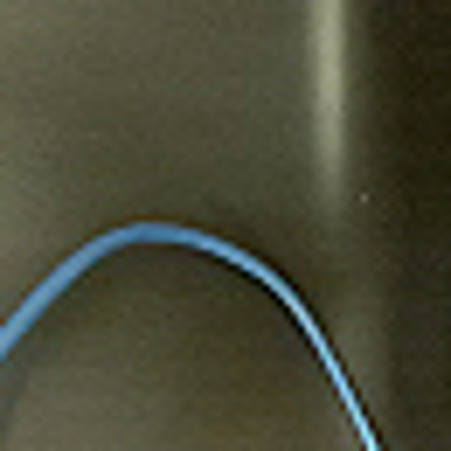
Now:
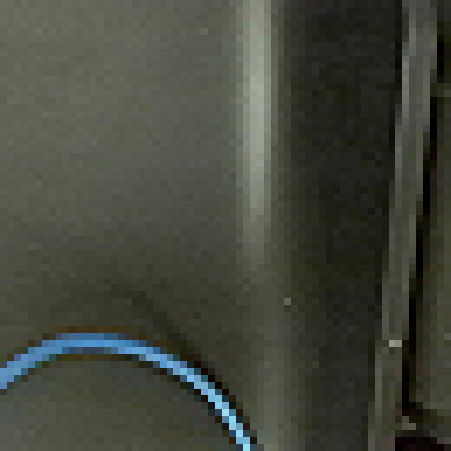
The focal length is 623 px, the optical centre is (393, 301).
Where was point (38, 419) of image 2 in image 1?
[110, 318]
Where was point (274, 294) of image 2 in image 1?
[351, 187]
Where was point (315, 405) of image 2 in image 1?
[398, 309]
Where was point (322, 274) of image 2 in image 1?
[405, 162]
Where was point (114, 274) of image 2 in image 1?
[182, 161]
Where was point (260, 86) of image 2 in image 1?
out of view
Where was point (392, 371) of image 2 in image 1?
out of view
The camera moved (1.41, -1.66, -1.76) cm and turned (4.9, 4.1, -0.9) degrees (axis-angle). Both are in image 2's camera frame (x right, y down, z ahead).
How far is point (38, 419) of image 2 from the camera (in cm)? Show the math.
Match in image 1: (110, 318)
Lens distortion: small
Without the rotation = (110, 318) rotated by (-4.9, -4.1, 0.9) degrees = (52, 368)
Shift in y = 368 - 419 = -51 px
Pixels from centre = 368 - 301 = 67 px
Depth = (focal length · move down - pixels from centre · move ahead) / shift = (623 · (-1.66) - 67 · (-1.76)) / (-51) = (-1034.18 - (-117.92)) / (-51) = -916.26 / (-51) = 18.0 cm
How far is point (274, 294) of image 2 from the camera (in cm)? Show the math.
Match in image 1: (351, 187)
Lens distortion: small
Without the rotation = (351, 187) rotated by (-4.9, -4.1, 0.9) degrees = (308, 240)
Shift in y = 240 - 294 = -54 px
Pixels from centre = 240 - 301 = -61 px
Depth = (focal length · move down - pixels from centre · move ahead) / shift = (623 · (-1.66) - (-61) · (-1.76)) / (-54) = (-1034.18 - 107.36) / (-54) = -1141.54 / (-54) = 21.1 cm
